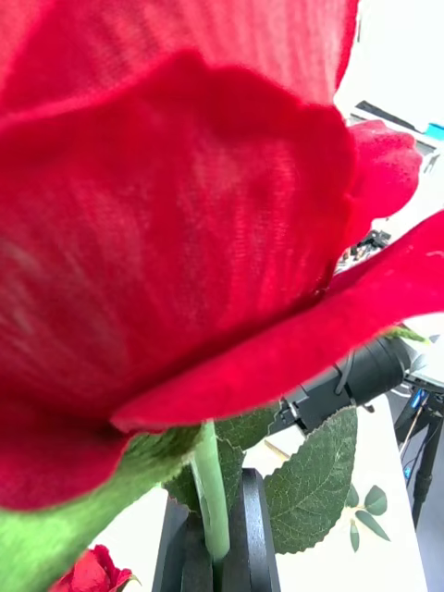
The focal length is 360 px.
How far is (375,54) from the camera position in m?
4.76

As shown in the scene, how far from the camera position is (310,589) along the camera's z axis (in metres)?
0.43

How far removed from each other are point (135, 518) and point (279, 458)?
26.1 cm

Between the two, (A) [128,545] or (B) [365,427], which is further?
(B) [365,427]

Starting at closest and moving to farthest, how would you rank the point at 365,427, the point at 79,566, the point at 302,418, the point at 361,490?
1. the point at 79,566
2. the point at 302,418
3. the point at 361,490
4. the point at 365,427

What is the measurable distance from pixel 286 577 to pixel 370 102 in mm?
5806

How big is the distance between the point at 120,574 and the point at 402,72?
5.98 m

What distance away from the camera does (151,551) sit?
1.316ft

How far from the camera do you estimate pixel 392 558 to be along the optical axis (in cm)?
51.0

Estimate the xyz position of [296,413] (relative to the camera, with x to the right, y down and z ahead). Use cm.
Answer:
(8.3, 12.9, 39.5)

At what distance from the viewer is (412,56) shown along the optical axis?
4.44 metres

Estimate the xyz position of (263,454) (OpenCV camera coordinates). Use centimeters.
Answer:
(7.0, 25.9, 58.9)

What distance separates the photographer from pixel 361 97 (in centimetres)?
498.1

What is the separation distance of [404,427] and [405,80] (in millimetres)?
5278

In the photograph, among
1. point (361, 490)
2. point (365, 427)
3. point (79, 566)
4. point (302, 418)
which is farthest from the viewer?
point (365, 427)

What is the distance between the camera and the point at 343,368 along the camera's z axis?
39.5 centimetres

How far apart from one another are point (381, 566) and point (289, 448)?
0.19m

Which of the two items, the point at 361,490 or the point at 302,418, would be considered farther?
the point at 361,490

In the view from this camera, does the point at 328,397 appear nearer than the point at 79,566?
No

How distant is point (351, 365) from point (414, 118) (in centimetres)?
565.3

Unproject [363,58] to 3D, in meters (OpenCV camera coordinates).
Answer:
(1.935, -3.220, 4.853)

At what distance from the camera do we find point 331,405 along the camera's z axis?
401mm

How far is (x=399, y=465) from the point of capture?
692mm
